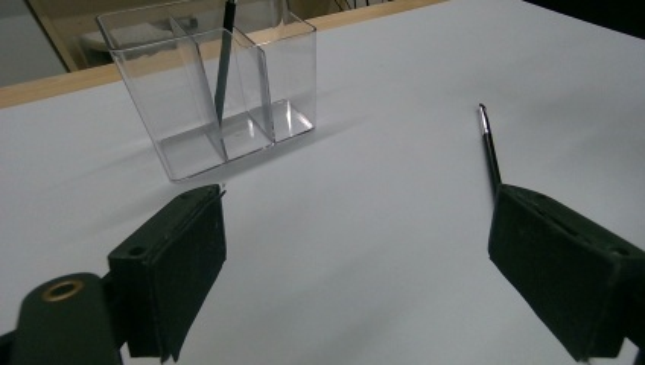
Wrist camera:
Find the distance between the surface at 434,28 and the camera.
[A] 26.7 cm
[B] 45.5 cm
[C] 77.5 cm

B

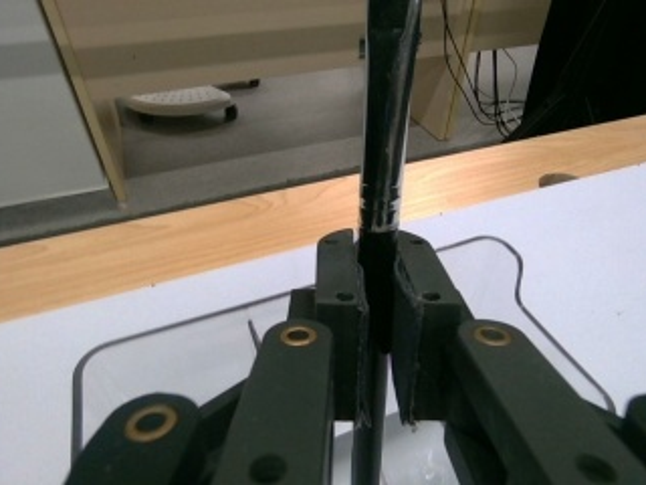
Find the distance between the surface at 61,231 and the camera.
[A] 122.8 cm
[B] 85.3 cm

A

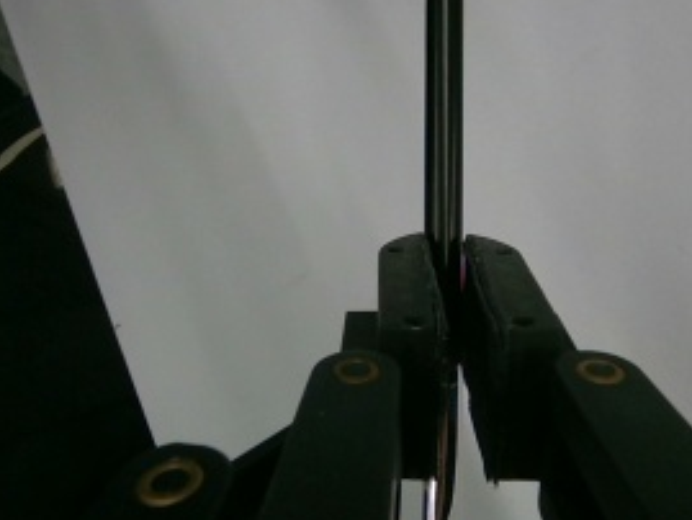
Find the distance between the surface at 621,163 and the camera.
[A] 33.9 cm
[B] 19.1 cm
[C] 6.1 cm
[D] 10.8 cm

B

